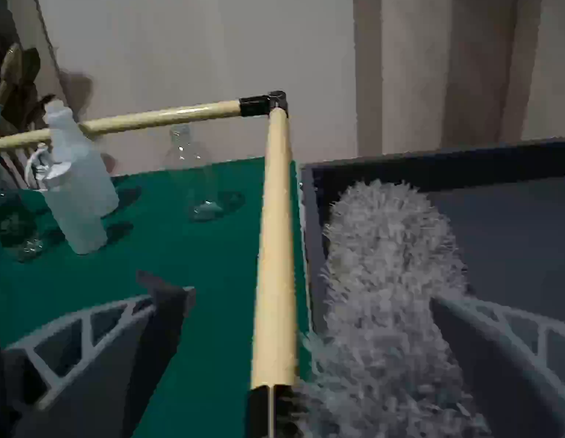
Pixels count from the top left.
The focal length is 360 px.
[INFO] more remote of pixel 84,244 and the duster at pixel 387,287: pixel 84,244
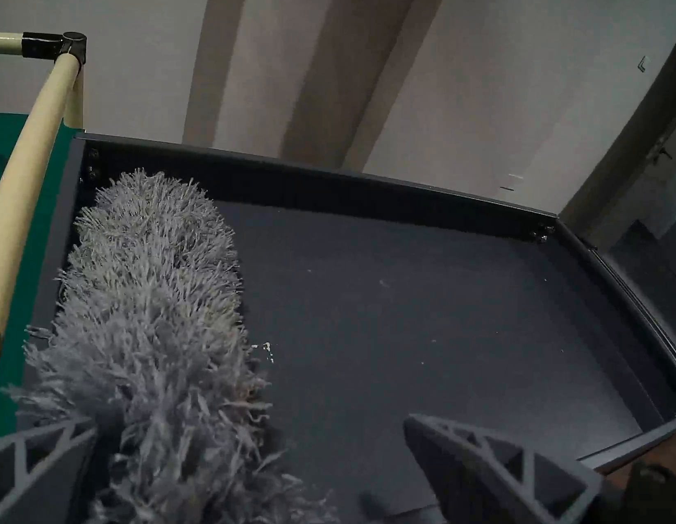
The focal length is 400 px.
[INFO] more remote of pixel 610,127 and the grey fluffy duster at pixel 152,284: pixel 610,127
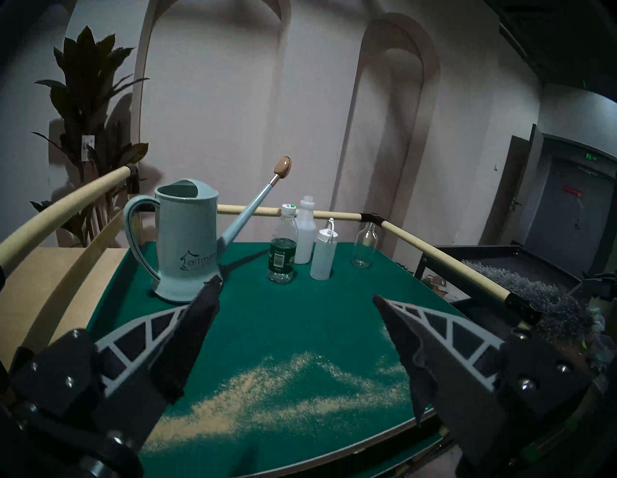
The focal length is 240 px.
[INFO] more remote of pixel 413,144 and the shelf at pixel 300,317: pixel 413,144
